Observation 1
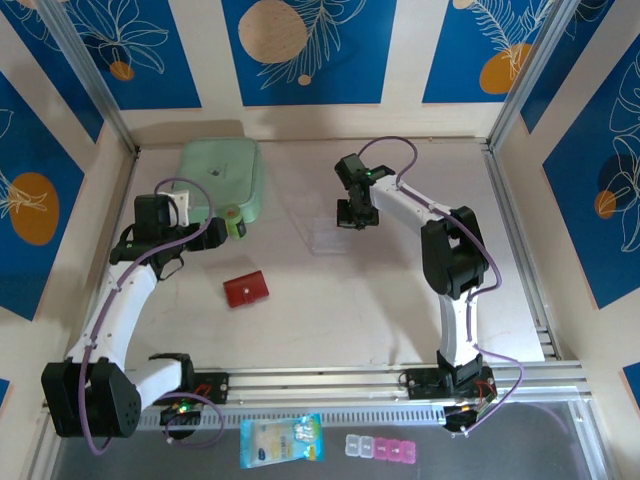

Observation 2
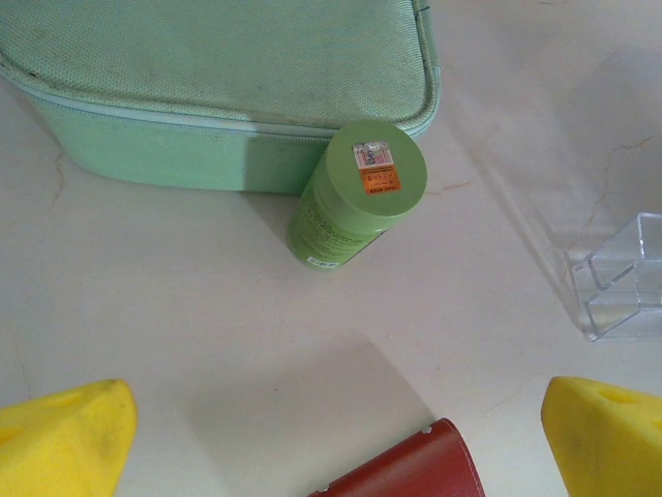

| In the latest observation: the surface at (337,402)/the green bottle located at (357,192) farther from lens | The surface at (337,402) |
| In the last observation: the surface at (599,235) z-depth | 35 cm |
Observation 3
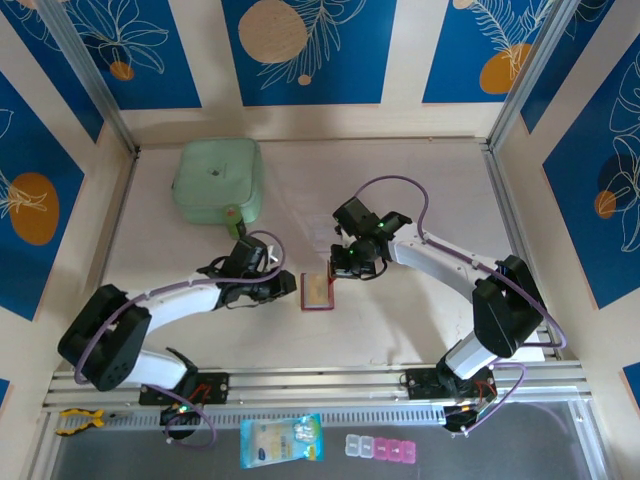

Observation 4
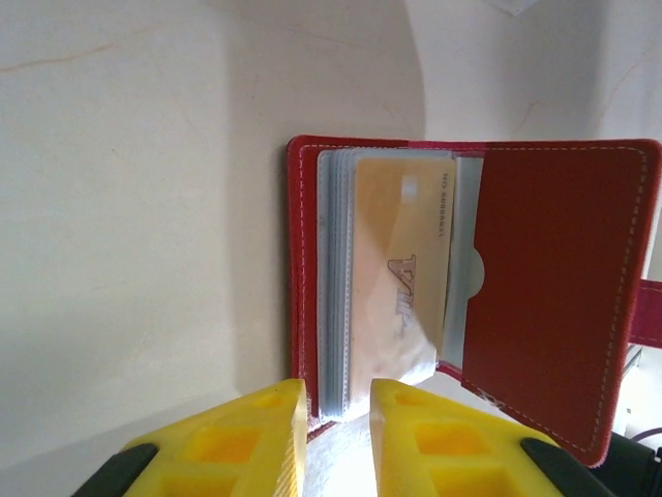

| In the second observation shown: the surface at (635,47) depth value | 44 cm |
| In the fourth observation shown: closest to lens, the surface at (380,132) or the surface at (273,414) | The surface at (273,414) |
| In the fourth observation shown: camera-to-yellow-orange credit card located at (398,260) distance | 14 cm |
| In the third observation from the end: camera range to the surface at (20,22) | 17 cm |
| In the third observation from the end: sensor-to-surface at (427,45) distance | 23 cm |
